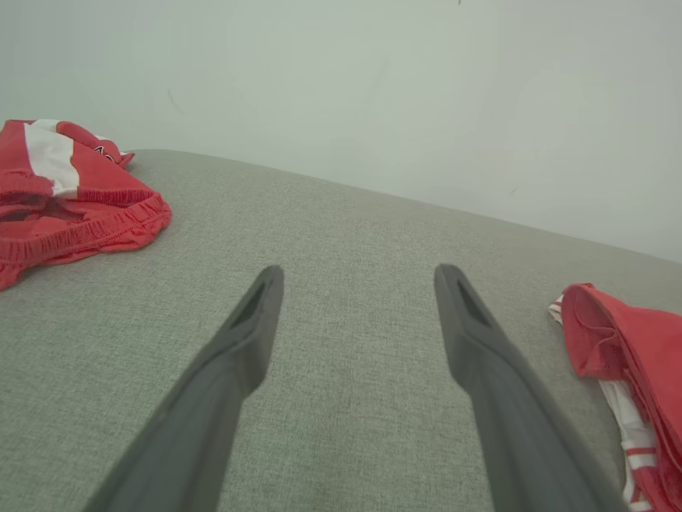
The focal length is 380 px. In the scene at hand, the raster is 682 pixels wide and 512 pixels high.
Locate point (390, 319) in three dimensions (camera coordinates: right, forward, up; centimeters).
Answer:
(3.6, 26.7, -4.5)

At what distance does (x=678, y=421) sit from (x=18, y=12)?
2.977 feet

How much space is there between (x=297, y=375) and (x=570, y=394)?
18.1cm

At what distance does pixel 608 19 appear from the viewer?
0.514m

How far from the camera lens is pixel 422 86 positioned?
58.0 cm

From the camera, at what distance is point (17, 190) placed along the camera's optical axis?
27.9 cm

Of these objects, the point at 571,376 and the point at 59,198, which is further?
the point at 59,198

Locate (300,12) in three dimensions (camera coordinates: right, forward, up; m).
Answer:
(-0.058, 0.546, 0.351)

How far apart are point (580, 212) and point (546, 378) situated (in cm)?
52.2

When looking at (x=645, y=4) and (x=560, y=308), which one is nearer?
(x=560, y=308)

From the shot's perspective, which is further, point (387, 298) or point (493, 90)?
point (493, 90)

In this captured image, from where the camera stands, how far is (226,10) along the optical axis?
552 mm

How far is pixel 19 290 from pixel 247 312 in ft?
0.776

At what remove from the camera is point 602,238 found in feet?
2.195

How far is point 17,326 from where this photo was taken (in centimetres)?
21.9

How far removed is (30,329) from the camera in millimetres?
219

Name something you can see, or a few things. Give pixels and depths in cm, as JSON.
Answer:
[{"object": "crumpled red-and-white fabric garment", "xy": [5, 203], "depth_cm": 28.1}]

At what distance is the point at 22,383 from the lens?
0.193 meters
